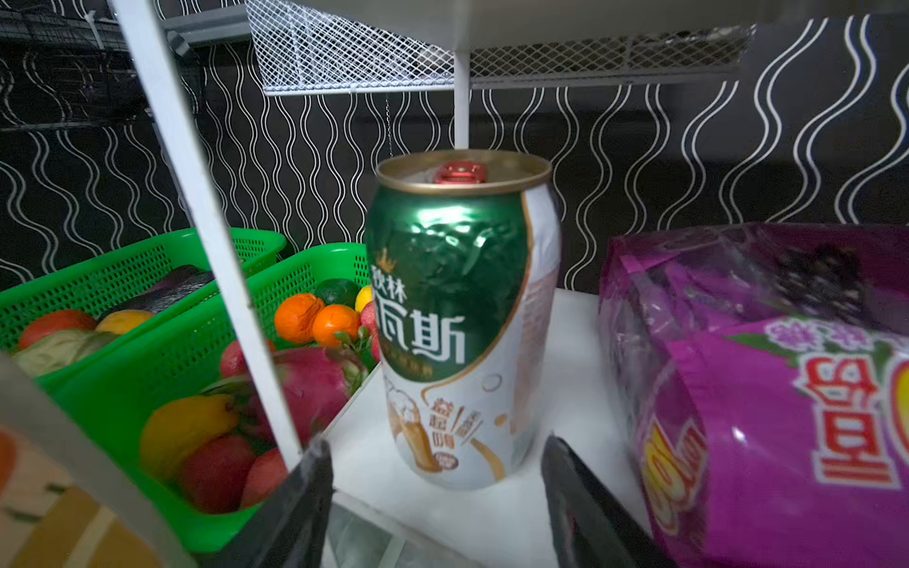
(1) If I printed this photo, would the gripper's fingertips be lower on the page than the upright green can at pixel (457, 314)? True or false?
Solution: True.
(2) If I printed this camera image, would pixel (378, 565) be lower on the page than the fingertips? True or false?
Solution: True.
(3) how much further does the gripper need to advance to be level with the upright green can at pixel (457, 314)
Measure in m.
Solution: About 0.013 metres.
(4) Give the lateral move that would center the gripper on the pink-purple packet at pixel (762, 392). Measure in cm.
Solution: 8.6 centimetres right.
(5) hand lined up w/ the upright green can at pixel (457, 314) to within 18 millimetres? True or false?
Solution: False.
